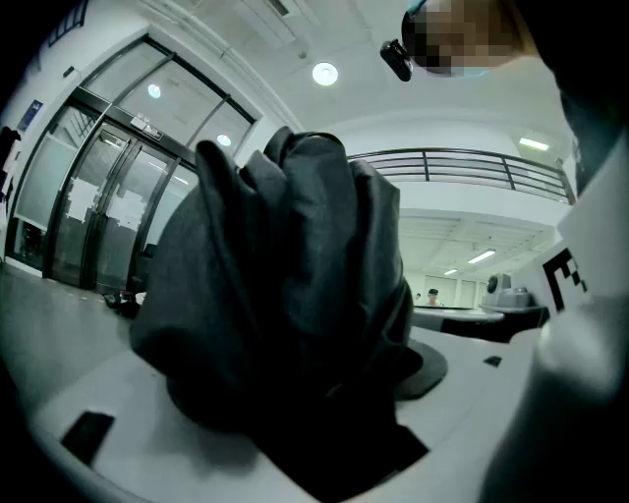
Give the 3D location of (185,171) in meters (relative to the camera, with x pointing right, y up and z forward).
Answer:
(-2.340, 1.441, 1.998)

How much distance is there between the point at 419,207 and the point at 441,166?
0.969 metres

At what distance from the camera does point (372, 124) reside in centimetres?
267.4

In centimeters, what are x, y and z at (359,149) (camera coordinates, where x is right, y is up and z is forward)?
(98.2, 219.9, 279.7)

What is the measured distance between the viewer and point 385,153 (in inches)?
91.04

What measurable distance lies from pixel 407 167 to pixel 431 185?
0.592 m

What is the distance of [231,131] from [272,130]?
1.069 m

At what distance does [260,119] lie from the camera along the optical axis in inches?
109.66

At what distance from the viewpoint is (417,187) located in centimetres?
187.4

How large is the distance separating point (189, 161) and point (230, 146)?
3.428 feet

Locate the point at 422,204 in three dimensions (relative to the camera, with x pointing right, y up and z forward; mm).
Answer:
(1566, 664, 1825)

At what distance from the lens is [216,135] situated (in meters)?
2.303

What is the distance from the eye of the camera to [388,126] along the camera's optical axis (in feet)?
8.123

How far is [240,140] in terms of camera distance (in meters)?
2.779

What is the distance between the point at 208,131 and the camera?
2139 mm

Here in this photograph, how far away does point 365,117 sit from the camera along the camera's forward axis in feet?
9.187

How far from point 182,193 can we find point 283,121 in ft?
9.939
